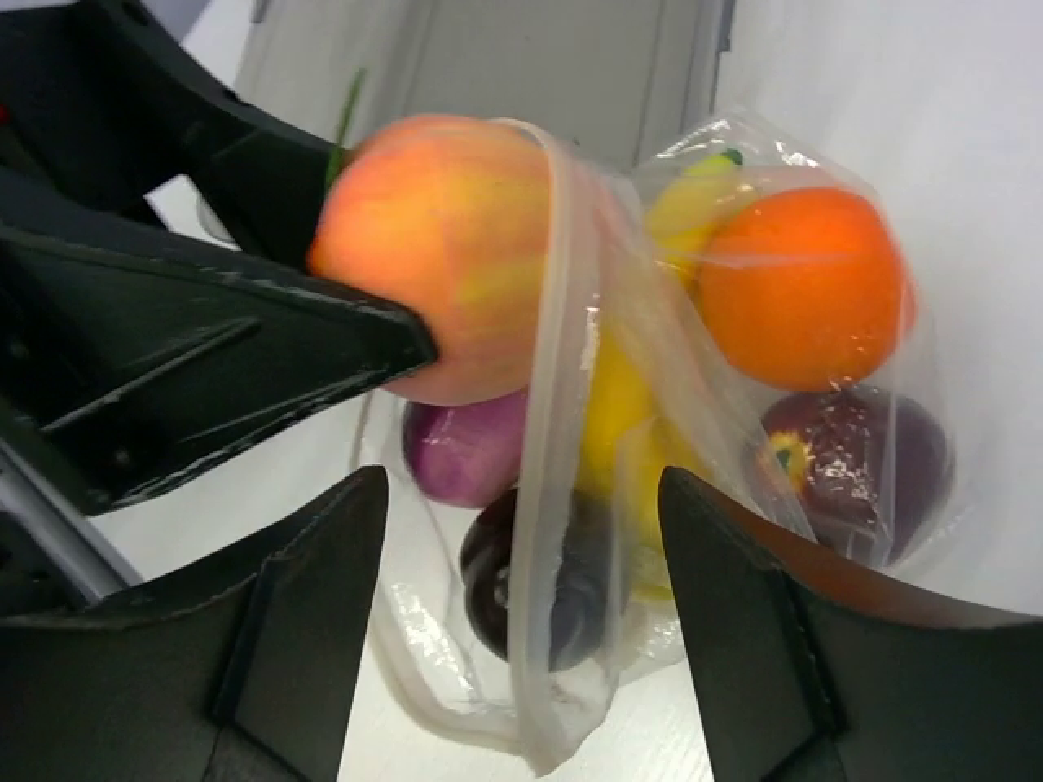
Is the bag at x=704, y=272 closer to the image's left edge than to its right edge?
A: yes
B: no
B
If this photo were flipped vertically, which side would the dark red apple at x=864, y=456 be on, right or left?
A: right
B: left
A
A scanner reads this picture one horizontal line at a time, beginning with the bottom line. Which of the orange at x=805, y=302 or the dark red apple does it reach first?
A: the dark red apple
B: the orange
A
